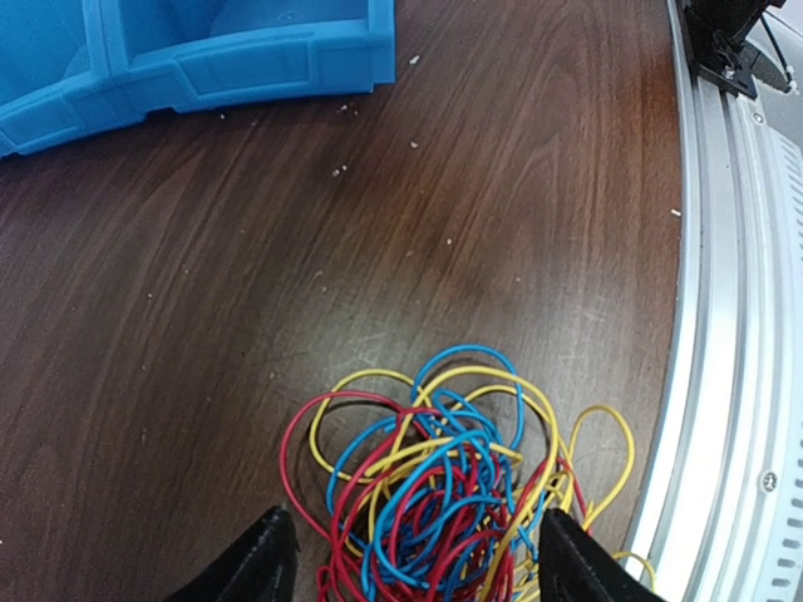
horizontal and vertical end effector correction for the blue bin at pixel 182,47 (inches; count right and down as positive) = -4.7, -5.6
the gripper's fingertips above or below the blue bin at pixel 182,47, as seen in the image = below
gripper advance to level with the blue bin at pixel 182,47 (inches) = 5.5
